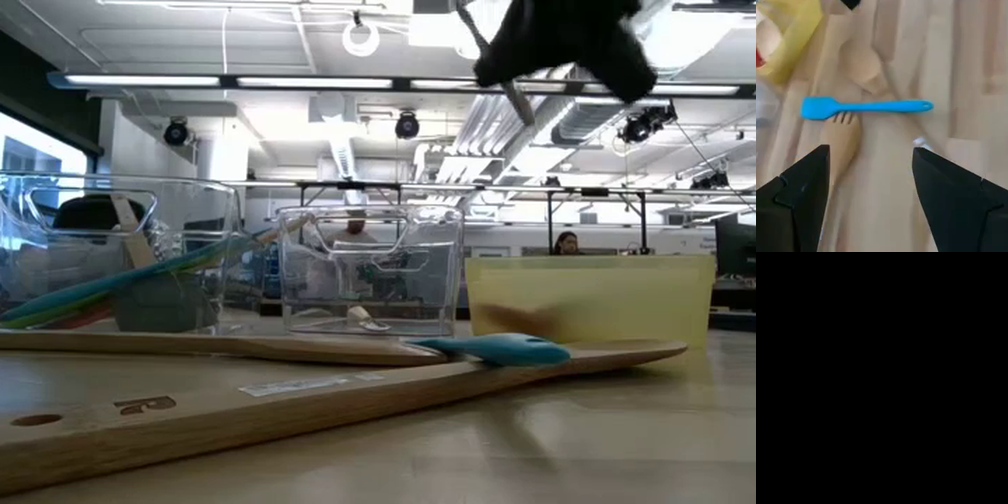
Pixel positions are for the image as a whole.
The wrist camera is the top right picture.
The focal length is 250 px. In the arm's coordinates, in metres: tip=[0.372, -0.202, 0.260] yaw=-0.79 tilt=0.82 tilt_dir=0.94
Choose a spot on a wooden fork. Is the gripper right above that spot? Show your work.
Wooden fork: pixel (844, 141)
Where the gripper would land: (887, 212)
Offset right in the image ≈ -0.057 m
Offset up in the image ≈ 0.102 m
Image right, in the arm's axes = (cos(yaw), sin(yaw)) = (cos(-0.79), sin(-0.79)) = (0.704, -0.710)
Image up, in the arm's axes = (-sin(yaw), cos(yaw)) = (0.710, 0.704)
Move = offset right × image right + offset up × image up = -0.057 × (0.704, -0.710) + 0.102 × (0.710, 0.704) = (0.032, 0.112) m
New position = tip + move = (0.372, -0.202) + (0.032, 0.112) = (0.404, -0.090) m
Distance to move = √(0.032² + 0.112²) = 0.116 m
Lined up (within 0.02 m)? 0.116 ≥ 0.02, so no
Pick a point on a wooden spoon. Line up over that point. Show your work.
Wooden spoon: pixel (861, 65)
Where the gripper would land: (887, 212)
Offset right in the image ≈ -0.027 m
Offset up in the image ≈ 0.229 m
Image right, in the arm's axes = (cos(yaw), sin(yaw)) = (cos(-0.79), sin(-0.79)) = (0.704, -0.710)
Image up, in the arm's axes = (-sin(yaw), cos(yaw)) = (0.710, 0.704)
Move = offset right × image right + offset up × image up = -0.027 × (0.704, -0.710) + 0.229 × (0.710, 0.704) = (0.144, 0.180) m
New position = tip + move = (0.372, -0.202) + (0.144, 0.180) = (0.516, -0.022) m
Distance to move = √(0.144² + 0.180²) = 0.231 m
Already lined up (within 0.02 m)? 0.231 ≥ 0.02, so no
